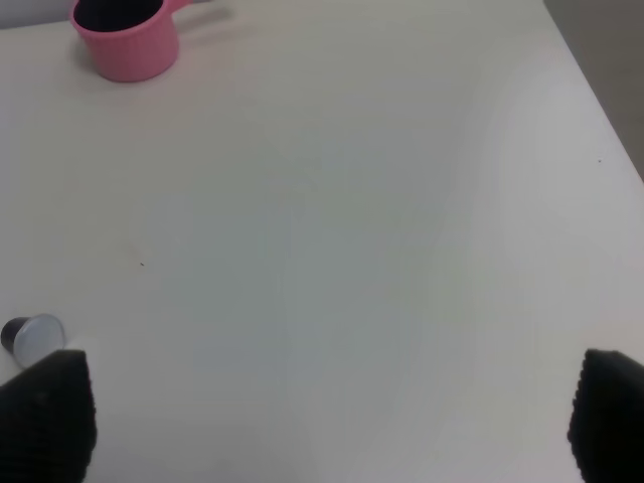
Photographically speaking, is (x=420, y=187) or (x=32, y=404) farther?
(x=420, y=187)

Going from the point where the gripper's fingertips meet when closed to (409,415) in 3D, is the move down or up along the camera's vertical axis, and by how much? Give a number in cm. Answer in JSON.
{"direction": "down", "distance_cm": 7.5}

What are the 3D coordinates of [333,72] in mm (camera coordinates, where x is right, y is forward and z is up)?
(8, 562, 154)

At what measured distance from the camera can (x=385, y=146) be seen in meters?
0.504

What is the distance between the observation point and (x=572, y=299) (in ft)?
1.346

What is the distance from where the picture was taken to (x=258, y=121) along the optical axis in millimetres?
530

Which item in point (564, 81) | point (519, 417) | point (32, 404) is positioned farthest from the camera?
point (564, 81)

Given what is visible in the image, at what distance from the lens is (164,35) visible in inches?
21.66

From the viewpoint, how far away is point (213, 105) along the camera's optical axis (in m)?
0.545

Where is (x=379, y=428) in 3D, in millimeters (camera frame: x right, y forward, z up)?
(33, 368, -112)

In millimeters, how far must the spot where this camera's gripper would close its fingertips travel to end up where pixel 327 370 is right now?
277

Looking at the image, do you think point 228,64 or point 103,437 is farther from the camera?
point 228,64

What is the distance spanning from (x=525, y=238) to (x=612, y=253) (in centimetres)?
5.8

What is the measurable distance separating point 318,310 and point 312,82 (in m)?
0.236

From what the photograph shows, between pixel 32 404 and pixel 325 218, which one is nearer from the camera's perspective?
pixel 32 404

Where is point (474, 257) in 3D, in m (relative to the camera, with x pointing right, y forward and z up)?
(0.106, 0.435, -0.011)

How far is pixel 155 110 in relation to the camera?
1.791 feet

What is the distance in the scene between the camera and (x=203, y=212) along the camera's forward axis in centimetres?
47.3

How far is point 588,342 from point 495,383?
0.067 m

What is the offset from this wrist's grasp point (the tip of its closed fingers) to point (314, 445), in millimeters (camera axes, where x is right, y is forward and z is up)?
(-8, 245, -91)

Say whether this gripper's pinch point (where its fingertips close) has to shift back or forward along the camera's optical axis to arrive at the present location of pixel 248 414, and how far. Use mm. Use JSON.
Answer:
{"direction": "forward", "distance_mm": 259}

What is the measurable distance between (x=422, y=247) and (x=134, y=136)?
0.266m

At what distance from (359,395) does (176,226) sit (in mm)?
192

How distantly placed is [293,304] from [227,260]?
6.2 centimetres

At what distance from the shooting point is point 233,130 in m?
0.525

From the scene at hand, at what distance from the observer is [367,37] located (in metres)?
0.588

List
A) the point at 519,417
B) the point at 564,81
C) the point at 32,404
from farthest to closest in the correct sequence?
the point at 564,81, the point at 519,417, the point at 32,404
